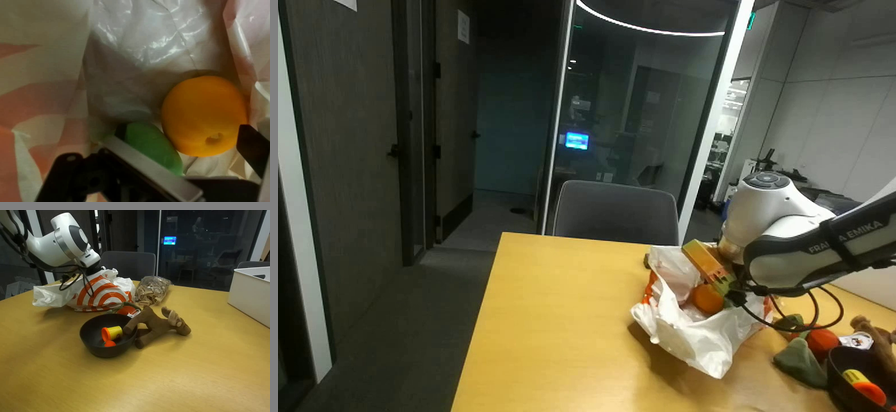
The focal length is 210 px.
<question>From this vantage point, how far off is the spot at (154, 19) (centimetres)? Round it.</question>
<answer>15 cm</answer>
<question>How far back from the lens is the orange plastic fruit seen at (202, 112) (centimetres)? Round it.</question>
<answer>16 cm</answer>
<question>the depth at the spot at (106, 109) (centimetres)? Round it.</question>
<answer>19 cm</answer>
